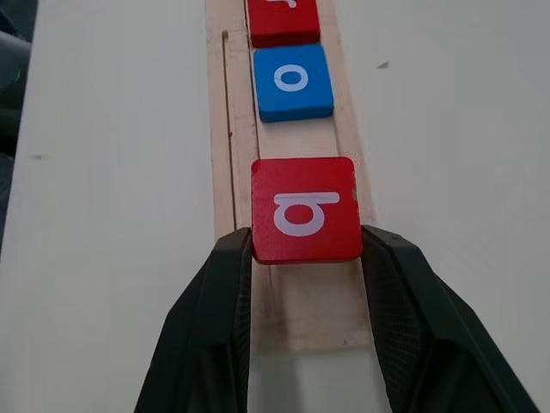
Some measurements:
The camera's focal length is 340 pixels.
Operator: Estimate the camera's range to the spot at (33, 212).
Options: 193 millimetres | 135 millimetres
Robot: 135 millimetres
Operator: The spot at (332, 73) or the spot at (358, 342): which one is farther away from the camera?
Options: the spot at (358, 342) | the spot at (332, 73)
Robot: the spot at (332, 73)
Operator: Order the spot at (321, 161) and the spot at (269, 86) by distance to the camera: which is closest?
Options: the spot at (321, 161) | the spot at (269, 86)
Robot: the spot at (321, 161)
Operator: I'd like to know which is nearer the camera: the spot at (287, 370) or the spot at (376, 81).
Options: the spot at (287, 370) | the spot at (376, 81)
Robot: the spot at (287, 370)
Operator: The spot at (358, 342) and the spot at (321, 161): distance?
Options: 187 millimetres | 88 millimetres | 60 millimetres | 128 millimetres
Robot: 60 millimetres
